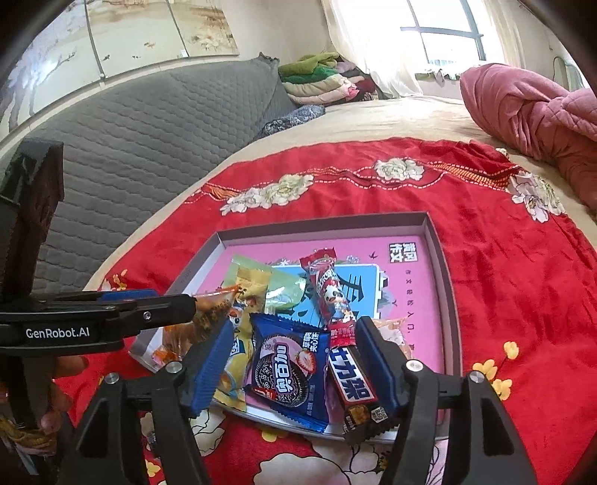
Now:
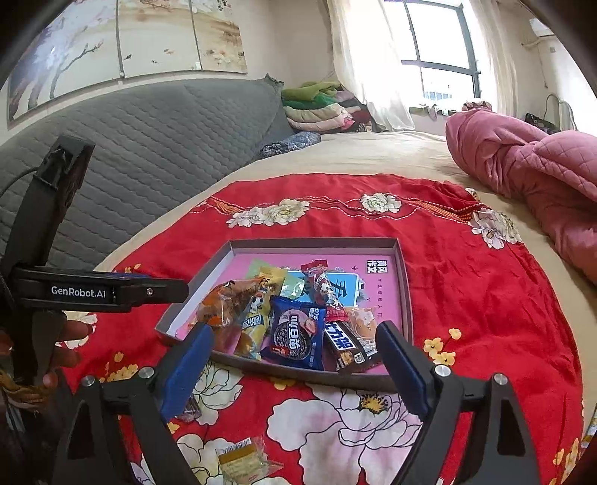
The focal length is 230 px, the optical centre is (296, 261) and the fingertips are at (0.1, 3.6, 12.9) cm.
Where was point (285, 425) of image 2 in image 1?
out of view
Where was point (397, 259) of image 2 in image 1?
[430, 240]
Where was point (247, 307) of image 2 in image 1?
[224, 327]
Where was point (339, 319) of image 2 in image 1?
[351, 342]
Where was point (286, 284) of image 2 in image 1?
[280, 287]
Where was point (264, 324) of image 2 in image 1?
[246, 352]
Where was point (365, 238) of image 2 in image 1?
[384, 214]
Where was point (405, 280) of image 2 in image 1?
[445, 270]
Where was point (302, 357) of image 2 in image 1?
[295, 404]
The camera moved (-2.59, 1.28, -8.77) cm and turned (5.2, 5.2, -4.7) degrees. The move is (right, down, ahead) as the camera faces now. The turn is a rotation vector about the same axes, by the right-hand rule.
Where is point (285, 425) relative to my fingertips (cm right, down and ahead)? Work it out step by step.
Match in image 1: out of view, so can't triangulate
Depth ≈ 17.1 cm
Right of the camera ≈ -0.9 cm
Down from the camera ≈ 15.1 cm
From the fingertips = (right, down, depth) − fingertips = (-0.9, 15.1, 17.1) − (0.1, 3.6, 12.9) = (-1.0, 11.5, 4.2) cm
Is that point where the fingertips would close? no
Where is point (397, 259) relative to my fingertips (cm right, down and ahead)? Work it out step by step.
Match in image 1: (430, 240)
Lens distortion: too large to triangulate
Depth ≈ 31.4 cm
Right of the camera ≈ 15.0 cm
Down from the camera ≈ -0.2 cm
From the fingertips = (right, down, depth) − fingertips = (15.0, -0.2, 31.4) − (0.1, 3.6, 12.9) = (14.9, -3.8, 18.5) cm
Is that point where the fingertips would close? no
